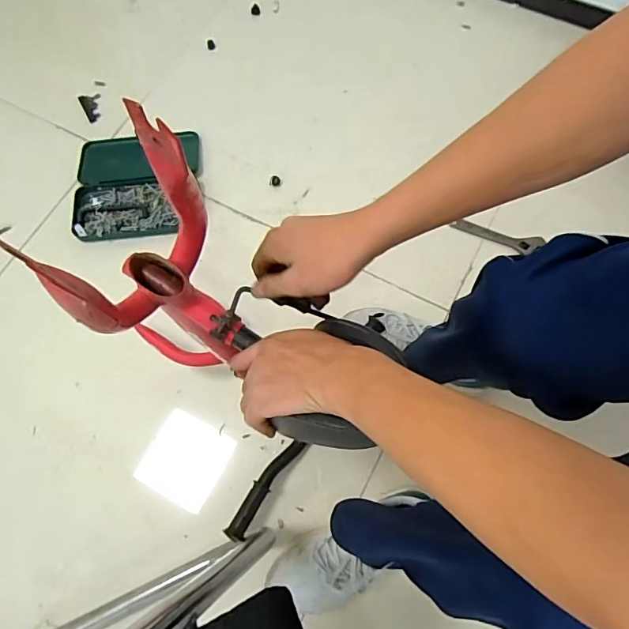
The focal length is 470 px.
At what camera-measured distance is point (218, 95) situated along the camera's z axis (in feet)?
3.45

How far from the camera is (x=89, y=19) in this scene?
1101mm

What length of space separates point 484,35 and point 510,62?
0.329 ft

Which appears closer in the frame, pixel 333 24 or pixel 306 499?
pixel 306 499

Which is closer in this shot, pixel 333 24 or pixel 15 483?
pixel 15 483

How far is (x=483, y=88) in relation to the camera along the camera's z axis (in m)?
1.03

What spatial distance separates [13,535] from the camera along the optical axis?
2.501ft

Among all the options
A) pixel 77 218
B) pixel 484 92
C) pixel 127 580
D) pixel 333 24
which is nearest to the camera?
pixel 127 580

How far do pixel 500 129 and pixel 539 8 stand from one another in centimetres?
103.9

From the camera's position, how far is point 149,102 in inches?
40.65

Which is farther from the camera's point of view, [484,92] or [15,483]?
[484,92]

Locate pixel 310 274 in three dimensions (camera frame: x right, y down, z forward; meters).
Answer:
(-0.003, -0.032, 0.375)

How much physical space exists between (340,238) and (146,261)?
7.92 inches

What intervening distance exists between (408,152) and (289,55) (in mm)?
378

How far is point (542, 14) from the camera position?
3.481ft

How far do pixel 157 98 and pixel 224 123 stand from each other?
16.2cm

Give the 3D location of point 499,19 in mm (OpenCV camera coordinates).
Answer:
(426, -681, 1086)

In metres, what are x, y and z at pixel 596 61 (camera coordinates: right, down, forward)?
(0.156, -0.140, 0.260)

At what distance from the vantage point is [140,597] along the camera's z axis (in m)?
0.70

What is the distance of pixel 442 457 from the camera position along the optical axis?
0.794ft

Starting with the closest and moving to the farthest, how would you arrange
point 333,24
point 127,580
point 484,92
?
point 127,580
point 484,92
point 333,24

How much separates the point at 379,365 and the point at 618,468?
15.4 cm

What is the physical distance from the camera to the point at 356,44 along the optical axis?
3.641 feet
